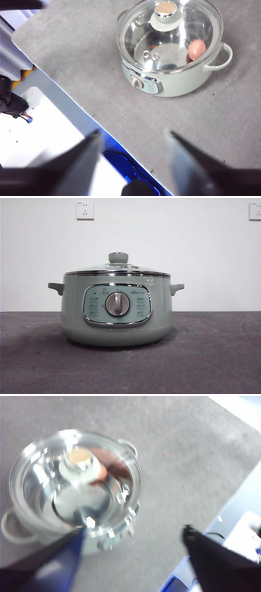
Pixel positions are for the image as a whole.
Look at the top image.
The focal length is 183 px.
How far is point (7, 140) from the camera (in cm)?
54.9
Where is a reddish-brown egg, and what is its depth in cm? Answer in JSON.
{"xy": [197, 49], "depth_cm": 45.2}
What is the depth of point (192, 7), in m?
0.438
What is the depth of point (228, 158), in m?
0.411
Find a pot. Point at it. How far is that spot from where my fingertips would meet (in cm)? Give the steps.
Where the fingertips would meet: at (133, 132), depth ≈ 13.4 cm
Pot: at (175, 87), depth ≈ 42.5 cm
Ahead = object depth − fingertip depth = 42.5 − 13.4 = 29.1 cm
Right of the fingertips ≈ 9.7 cm
Down from the fingertips ≈ -4.8 cm
Distance = √(ahead² + right² + down²) = √(29.1² + 9.7² + (-4.8)²) = 31.0 cm
